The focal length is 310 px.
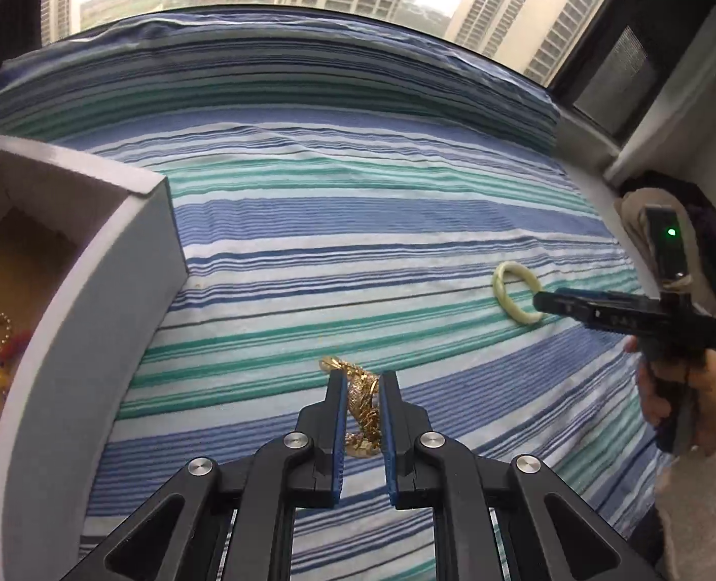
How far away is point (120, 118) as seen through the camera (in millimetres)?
305

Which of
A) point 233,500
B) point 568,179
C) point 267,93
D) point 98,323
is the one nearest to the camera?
point 233,500

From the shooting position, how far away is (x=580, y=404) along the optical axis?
0.27 m

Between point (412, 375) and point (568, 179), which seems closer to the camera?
point (412, 375)

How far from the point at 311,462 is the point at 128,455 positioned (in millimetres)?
176

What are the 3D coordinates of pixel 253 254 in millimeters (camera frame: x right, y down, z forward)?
(-90, -32, 259)

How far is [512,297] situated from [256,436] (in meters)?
0.29

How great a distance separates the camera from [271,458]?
6.7cm

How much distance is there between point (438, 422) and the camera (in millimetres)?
226

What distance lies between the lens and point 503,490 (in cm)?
5.9

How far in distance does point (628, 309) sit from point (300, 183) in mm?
326

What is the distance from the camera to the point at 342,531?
166 millimetres

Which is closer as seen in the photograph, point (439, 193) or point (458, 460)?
point (458, 460)

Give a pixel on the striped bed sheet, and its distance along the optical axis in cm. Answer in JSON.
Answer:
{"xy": [363, 248], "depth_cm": 29.5}

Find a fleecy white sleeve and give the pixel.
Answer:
[713,511]

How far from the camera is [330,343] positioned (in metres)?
0.24

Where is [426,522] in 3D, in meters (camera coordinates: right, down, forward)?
(0.051, 0.171, 0.181)

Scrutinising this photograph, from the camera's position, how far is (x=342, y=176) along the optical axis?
1.119 feet

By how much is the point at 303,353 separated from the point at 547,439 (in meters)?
0.25

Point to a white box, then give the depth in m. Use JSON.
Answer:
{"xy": [109, 288], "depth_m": 0.128}

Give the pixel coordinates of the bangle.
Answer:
[515, 299]
